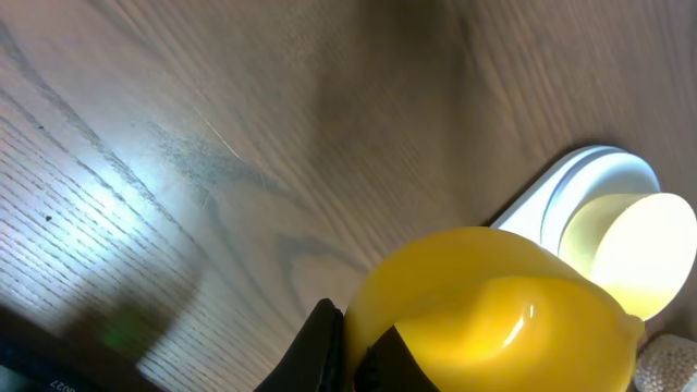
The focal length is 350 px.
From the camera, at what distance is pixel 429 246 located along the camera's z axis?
94 millimetres

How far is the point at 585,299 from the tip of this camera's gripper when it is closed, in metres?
0.07

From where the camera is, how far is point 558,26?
316mm

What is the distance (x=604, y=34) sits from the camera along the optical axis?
0.33 metres

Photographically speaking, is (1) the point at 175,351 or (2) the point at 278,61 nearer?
(2) the point at 278,61

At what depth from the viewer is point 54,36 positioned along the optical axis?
21.2cm

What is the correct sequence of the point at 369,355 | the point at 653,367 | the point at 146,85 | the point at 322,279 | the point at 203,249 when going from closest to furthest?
the point at 369,355 → the point at 146,85 → the point at 203,249 → the point at 322,279 → the point at 653,367

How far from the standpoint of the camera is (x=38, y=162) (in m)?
0.22

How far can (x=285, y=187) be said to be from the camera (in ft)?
0.90

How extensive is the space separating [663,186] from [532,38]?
25.7cm

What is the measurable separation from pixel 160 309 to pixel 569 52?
415 mm

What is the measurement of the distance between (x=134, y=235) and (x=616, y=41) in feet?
1.50

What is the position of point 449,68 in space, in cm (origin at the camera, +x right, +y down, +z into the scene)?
(8.1, -10.6, 29.3)

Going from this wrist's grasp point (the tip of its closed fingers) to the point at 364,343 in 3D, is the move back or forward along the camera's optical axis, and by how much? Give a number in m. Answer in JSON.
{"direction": "back", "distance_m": 0.023}

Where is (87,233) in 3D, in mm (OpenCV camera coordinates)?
(-181, 26, 240)

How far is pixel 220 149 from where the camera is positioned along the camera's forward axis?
0.25 m

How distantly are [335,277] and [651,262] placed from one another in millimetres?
293

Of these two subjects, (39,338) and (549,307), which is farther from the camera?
(39,338)

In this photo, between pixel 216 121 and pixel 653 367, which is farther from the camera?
pixel 653 367

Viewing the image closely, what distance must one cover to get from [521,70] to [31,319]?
1.404ft

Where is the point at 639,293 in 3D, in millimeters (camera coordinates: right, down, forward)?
(264, 89, 320)

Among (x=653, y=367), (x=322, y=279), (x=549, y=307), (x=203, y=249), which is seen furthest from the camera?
(x=653, y=367)

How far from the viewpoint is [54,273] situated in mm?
240

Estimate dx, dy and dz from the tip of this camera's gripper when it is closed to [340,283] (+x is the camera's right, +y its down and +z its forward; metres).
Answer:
(-0.009, 0.042, 0.211)

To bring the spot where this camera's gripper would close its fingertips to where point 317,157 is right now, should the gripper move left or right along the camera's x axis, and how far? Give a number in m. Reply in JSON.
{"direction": "left", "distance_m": 0.025}

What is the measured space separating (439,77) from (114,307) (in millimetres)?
306

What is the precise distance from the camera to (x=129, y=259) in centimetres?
25.2
